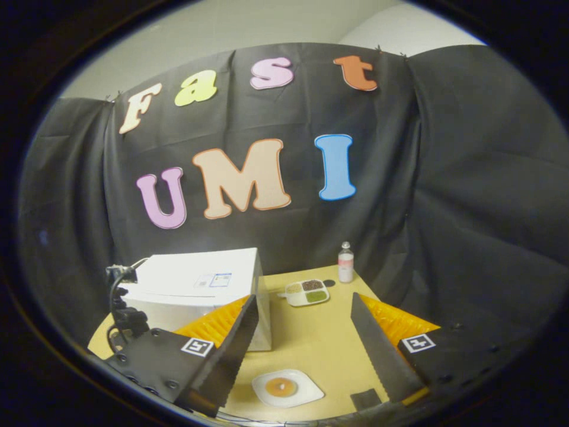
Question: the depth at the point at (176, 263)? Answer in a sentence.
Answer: In camera coordinates, the point at (176, 263) has a depth of 0.525 m.

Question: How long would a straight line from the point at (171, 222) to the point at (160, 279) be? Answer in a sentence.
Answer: The Euclidean distance from the point at (171, 222) to the point at (160, 279) measures 0.406 m.

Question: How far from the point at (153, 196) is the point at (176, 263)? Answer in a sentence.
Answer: Taking depth into account, the point at (176, 263) and the point at (153, 196) are 0.425 m apart.

